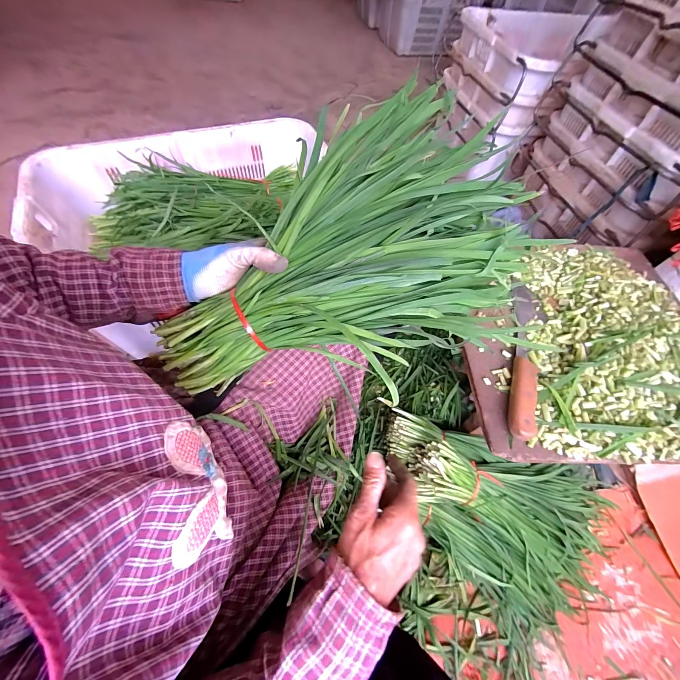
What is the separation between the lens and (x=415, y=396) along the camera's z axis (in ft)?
2.468

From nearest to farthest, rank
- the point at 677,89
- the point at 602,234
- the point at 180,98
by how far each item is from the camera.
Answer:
the point at 677,89 → the point at 602,234 → the point at 180,98

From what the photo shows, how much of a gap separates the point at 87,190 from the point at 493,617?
4.053ft

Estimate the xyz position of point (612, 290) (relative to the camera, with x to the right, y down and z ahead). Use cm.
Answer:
(45.4, -8.2, 48.4)

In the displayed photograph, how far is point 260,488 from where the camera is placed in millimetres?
408

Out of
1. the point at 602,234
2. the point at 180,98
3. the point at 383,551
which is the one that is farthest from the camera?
the point at 180,98

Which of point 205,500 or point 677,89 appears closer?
point 205,500

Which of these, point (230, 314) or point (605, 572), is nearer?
point (230, 314)

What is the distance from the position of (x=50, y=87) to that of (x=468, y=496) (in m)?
2.159

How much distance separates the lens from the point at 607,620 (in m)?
0.568

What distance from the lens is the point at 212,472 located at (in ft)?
0.871

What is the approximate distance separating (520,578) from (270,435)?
54.8 cm

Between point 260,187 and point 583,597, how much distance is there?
121.3cm

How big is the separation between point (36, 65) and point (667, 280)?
239.6cm

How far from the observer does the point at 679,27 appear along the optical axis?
0.521 meters

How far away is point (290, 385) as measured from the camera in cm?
47.5

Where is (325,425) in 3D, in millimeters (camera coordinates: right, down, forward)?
(-25, 150, 512)

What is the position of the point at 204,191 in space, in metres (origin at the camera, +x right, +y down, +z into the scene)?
(-0.338, -0.369, 0.723)

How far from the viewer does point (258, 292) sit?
32.6 cm

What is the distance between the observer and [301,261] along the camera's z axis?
0.327 metres

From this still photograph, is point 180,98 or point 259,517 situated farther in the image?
point 180,98

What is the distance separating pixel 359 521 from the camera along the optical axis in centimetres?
25.0

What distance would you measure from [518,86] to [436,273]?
2.982 feet
